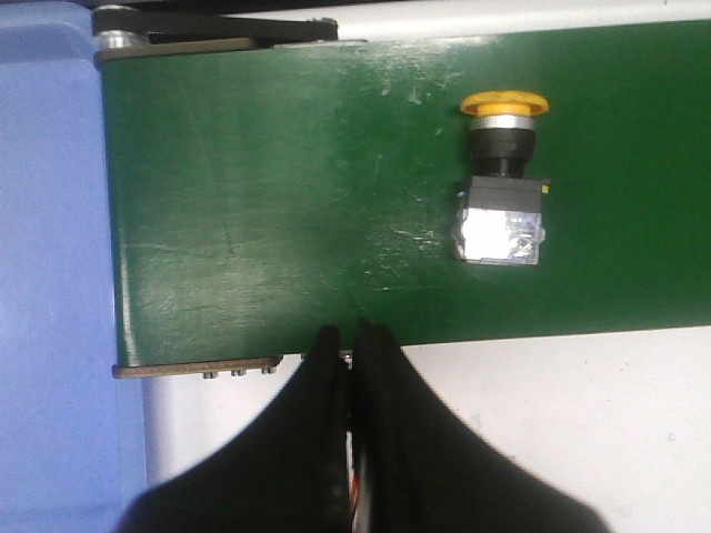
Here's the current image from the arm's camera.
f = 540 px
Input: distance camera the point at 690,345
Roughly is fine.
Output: 0.33 meters
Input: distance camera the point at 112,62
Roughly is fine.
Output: 0.26 meters
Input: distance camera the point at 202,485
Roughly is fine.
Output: 0.06 meters
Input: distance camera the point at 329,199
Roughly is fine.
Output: 0.26 meters
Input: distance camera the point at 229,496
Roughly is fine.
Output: 0.06 meters
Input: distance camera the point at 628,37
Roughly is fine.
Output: 0.26 meters
